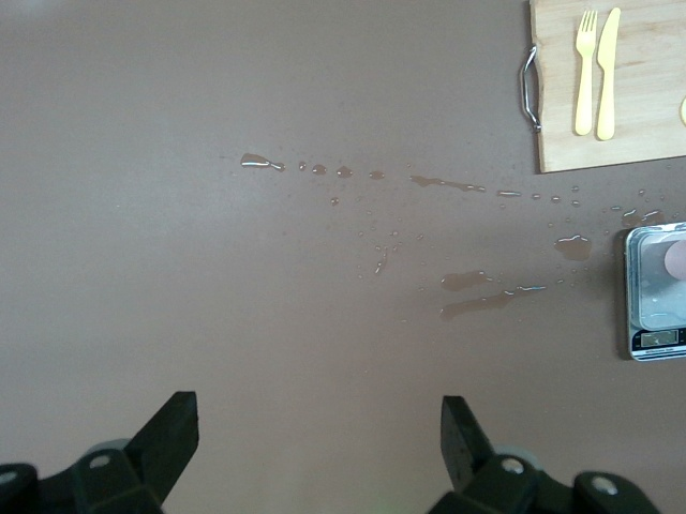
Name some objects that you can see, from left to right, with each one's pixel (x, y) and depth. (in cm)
- yellow fork: [585, 40], 56.2 cm
- yellow knife: [607, 47], 56.4 cm
- wooden cutting board: [651, 66], 57.0 cm
- digital kitchen scale: [655, 256], 58.1 cm

